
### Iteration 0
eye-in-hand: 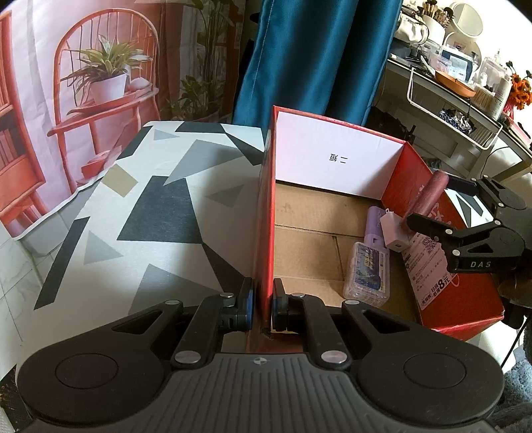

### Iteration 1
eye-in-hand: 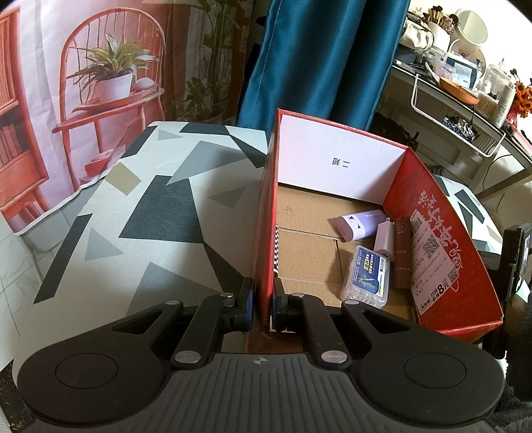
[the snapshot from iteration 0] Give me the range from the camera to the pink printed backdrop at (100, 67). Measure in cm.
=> 55.6
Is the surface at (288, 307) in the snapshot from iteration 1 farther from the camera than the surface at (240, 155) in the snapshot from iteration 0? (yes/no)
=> no

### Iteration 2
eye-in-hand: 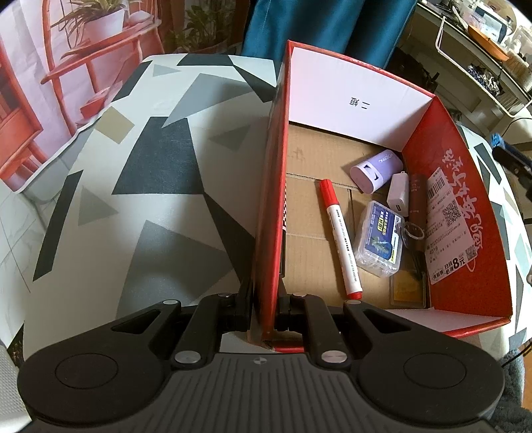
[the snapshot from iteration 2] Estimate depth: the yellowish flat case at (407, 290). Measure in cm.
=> 24.9
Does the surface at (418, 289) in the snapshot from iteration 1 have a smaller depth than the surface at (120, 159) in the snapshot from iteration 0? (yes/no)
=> yes
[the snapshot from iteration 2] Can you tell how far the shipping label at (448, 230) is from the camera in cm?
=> 23.1
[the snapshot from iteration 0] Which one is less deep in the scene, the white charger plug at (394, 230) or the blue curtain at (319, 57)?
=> white charger plug
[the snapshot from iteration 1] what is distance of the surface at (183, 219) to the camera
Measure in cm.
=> 32.8
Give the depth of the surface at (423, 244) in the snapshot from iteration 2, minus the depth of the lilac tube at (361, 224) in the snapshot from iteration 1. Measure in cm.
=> -7.9
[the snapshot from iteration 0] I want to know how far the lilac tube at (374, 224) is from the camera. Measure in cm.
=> 34.2
